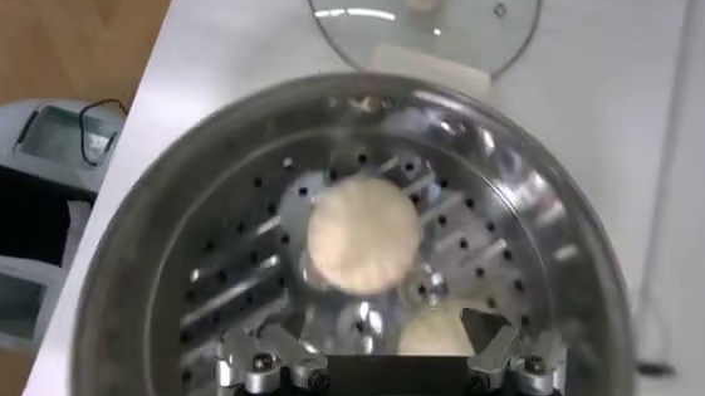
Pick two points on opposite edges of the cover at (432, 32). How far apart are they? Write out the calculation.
Physical size ≈ 25.6 cm
Endpoints: (321, 32), (534, 32)
Size in pixels = 534 − 321 = 213 px
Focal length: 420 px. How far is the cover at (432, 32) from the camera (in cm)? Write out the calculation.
Distance = focal length × physical size ÷ size in pixels = 420 × 25.6 ÷ 213 = 50.5 cm
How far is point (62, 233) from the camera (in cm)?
88.4
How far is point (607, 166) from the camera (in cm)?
48.3
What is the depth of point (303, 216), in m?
0.294
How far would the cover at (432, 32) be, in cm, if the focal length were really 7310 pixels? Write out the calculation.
Distance = focal length × physical size ÷ size in pixels = 7310 × 25.6 ÷ 213 = 878.6 cm
